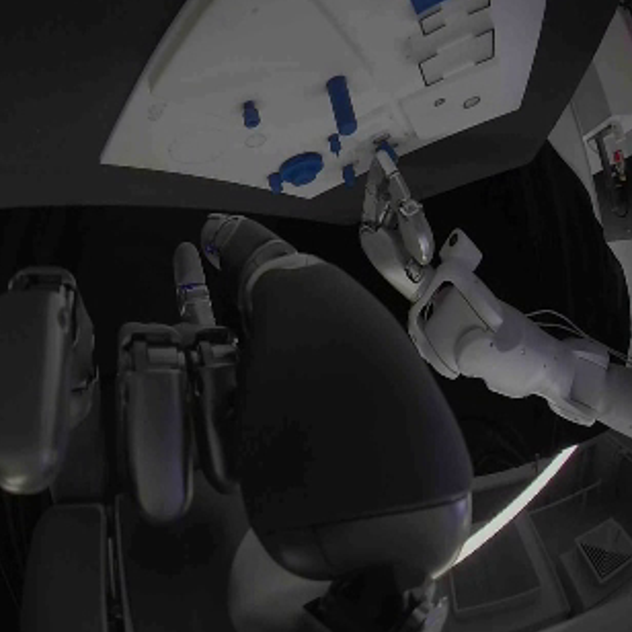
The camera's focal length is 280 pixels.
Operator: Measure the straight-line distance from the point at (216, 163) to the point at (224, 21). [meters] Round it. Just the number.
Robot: 0.19
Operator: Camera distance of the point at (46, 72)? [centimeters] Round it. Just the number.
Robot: 9
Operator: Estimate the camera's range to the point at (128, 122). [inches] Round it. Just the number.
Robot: 7
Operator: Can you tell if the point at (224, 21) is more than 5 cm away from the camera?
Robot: Yes.
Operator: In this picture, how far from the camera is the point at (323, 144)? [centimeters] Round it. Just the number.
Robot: 33
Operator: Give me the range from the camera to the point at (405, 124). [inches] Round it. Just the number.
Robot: 12
